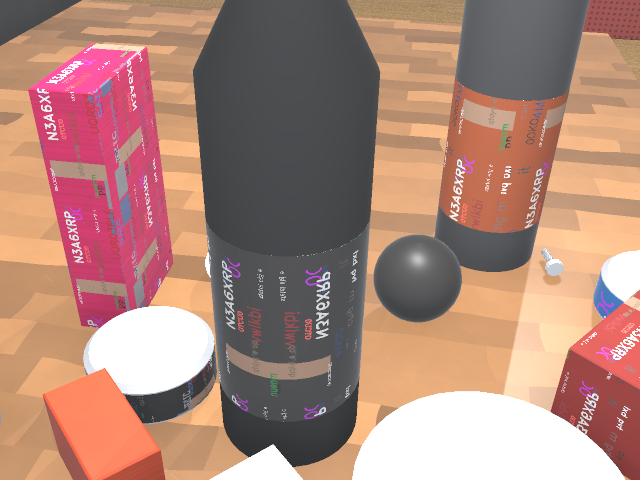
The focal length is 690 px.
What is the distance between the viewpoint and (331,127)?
299 mm

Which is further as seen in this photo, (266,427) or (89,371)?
(89,371)

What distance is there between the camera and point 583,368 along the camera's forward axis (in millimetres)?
407

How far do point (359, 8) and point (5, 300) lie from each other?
135.14 inches

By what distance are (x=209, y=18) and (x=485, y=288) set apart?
844mm

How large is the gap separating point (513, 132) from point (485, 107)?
28 mm

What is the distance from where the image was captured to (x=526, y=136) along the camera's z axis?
51.9 centimetres

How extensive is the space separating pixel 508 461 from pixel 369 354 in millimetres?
125

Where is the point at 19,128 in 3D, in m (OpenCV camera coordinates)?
(-0.356, -0.132, 0.814)

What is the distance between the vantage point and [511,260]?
584mm

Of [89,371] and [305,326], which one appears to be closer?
[305,326]

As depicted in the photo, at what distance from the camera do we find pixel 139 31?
3.746 feet

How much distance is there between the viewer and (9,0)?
1.077 metres

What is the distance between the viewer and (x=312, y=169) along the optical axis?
306 millimetres

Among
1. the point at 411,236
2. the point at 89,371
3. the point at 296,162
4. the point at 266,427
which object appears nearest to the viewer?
the point at 296,162

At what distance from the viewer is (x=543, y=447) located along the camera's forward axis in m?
0.419

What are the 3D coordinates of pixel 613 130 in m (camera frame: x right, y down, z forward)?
(0.359, -0.134, 0.840)
